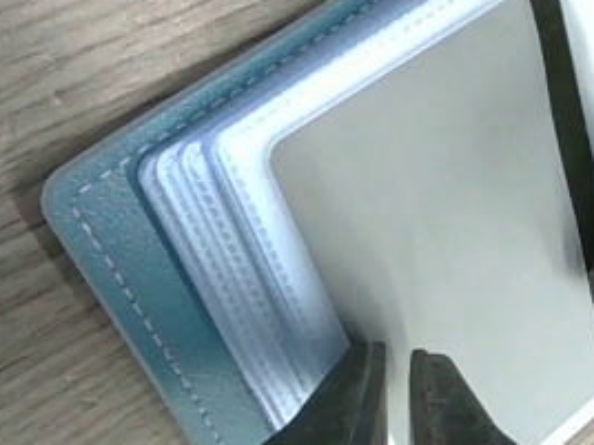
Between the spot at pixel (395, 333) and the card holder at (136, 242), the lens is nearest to the card holder at (136, 242).
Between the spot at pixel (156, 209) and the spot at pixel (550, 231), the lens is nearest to the spot at pixel (156, 209).
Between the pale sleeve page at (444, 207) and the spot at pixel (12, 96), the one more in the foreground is the spot at pixel (12, 96).
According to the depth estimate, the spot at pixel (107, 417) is 14.5 cm from the camera.
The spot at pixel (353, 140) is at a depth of 13.7 cm.
